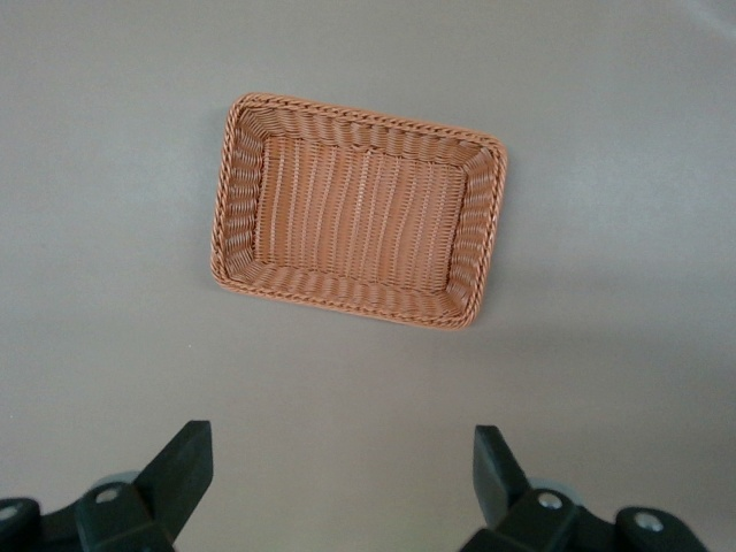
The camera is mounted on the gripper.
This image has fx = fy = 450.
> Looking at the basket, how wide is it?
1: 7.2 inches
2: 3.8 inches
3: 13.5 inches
3
